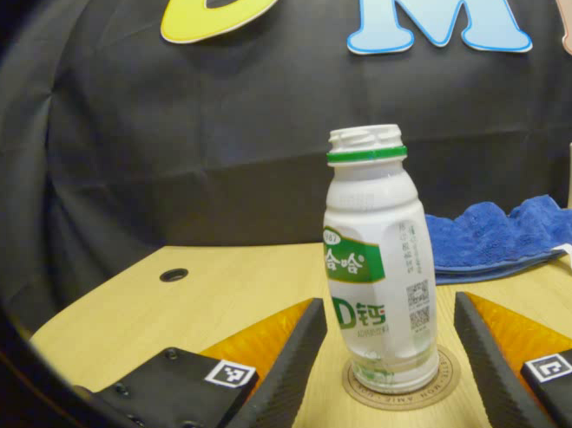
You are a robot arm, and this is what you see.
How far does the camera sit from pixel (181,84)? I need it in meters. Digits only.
0.510

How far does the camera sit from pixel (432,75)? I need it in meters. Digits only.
0.381

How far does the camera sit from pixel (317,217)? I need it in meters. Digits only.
0.530

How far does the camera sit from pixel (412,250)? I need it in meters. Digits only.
0.118

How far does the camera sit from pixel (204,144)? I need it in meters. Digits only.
0.533

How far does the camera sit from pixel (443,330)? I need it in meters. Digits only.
0.223

